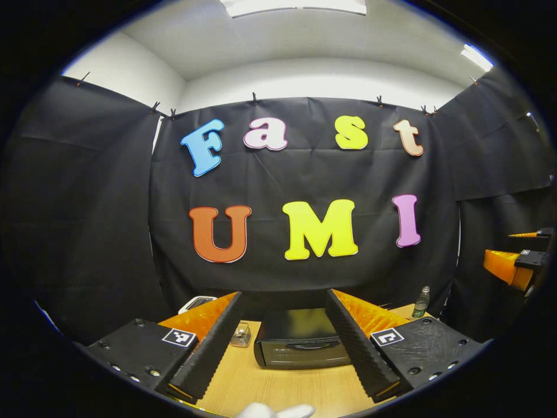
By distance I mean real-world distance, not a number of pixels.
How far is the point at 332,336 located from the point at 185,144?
1.108 meters

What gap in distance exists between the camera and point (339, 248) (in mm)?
763

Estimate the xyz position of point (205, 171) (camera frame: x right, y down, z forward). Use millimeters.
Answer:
(-357, -207, 835)

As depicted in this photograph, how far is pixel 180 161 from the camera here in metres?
0.847

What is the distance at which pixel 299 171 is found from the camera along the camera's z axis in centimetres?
80.8

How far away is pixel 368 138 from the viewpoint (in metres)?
0.811

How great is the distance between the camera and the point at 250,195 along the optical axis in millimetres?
814

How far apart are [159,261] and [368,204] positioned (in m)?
1.086

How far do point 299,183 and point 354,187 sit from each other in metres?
0.257

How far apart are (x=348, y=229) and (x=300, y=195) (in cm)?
27.4

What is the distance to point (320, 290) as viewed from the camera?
0.719 metres

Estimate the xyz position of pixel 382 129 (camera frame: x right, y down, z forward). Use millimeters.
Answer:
(553, -491, 796)

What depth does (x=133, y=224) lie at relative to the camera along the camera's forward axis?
656 millimetres

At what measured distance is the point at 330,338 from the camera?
0.334m

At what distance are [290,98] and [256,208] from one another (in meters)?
0.708

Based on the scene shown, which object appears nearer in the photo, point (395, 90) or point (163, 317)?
point (163, 317)

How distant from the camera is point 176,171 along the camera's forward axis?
2.740ft

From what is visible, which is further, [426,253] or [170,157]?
[170,157]

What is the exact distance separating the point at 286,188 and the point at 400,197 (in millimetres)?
547

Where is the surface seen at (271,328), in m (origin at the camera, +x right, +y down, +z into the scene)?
(-0.025, 0.376, 0.413)
